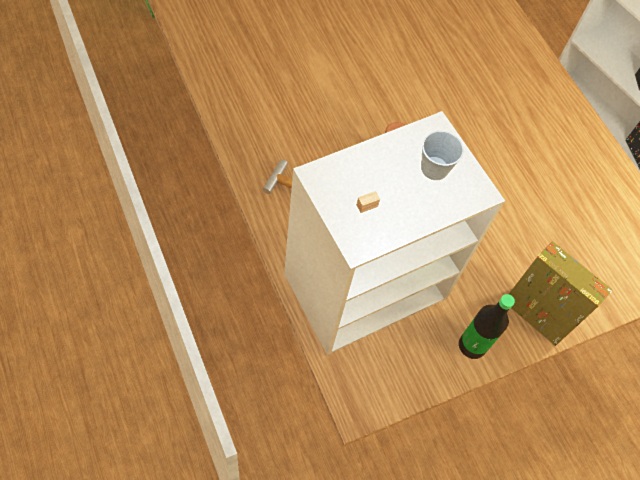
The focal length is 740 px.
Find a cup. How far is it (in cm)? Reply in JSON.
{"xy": [440, 152], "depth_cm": 154.5}
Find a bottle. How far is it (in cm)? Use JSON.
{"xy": [486, 328], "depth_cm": 174.2}
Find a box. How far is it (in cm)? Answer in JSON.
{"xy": [557, 293], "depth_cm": 178.6}
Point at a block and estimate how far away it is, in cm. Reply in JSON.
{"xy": [368, 202], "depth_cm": 146.0}
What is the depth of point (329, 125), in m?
2.218
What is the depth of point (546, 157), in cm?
222.8
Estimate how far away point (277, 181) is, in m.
2.095
